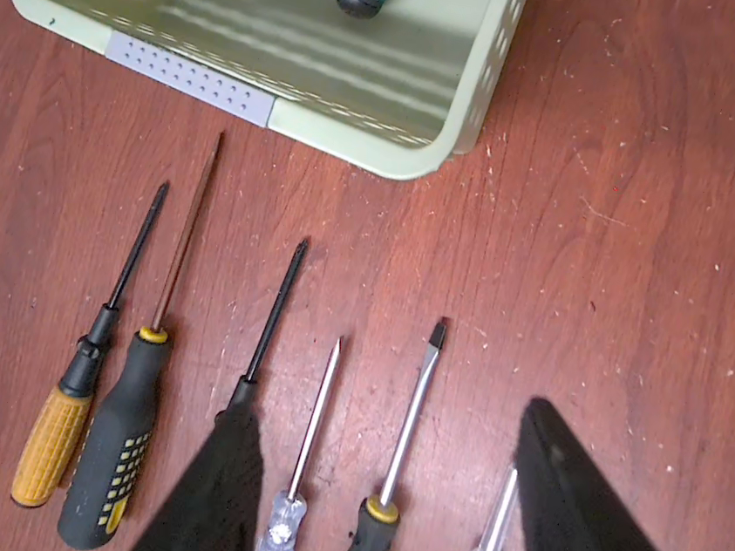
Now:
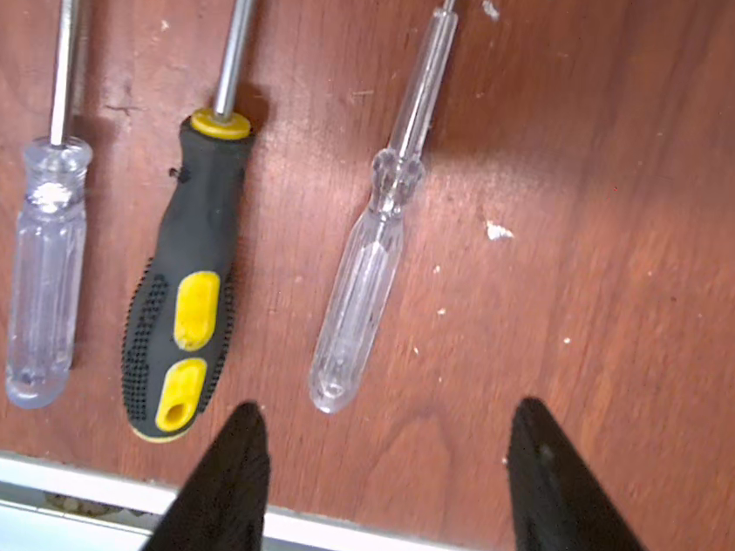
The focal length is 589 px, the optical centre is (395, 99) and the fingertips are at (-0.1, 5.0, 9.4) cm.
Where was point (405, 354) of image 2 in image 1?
out of view
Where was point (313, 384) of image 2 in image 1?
out of view
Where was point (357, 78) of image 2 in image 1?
[465, 485]
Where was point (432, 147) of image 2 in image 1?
[507, 544]
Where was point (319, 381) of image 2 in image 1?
out of view
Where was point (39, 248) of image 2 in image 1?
out of view
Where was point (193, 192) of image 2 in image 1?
out of view
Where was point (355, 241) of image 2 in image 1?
out of view
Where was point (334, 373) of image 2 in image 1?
out of view
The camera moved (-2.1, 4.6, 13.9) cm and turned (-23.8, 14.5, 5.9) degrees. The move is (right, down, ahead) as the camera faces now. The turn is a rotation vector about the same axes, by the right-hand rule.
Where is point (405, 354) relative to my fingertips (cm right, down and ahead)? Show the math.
In image 1: out of view, so can't triangulate
Estimated depth ~ 16.9 cm
Right of the camera ~ 0.3 cm
Down from the camera ~ 6.9 cm
Offset = (right, down, depth) - fingertips = (0.3, 6.9, 16.9) - (-0.1, 5.0, 9.4) = (0.4, 1.9, 7.5) cm
Would the fingertips close on that exact spot? no
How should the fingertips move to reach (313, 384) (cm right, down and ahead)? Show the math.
In image 1: out of view, so can't triangulate
Estimated depth ~ 16.2 cm
Right of the camera ~ -2.2 cm
Down from the camera ~ 7.3 cm
Offset = (right, down, depth) - fingertips = (-2.2, 7.3, 16.2) - (-0.1, 5.0, 9.4) = (-2.1, 2.3, 6.8) cm
Would the fingertips close on that exact spot? no
